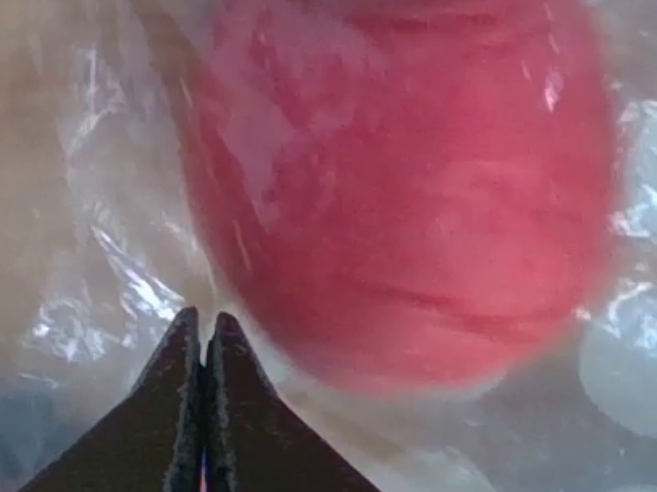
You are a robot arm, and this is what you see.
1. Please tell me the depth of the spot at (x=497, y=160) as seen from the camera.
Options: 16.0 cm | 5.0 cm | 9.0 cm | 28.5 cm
16.0 cm
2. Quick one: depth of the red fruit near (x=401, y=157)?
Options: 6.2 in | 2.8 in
6.2 in
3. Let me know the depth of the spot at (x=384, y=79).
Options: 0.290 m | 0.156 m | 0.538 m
0.156 m
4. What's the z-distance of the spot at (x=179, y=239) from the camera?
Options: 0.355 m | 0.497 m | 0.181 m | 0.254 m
0.181 m
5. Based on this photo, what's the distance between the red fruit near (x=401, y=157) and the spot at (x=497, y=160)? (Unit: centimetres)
1.5 cm
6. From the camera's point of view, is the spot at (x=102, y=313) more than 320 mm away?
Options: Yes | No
No
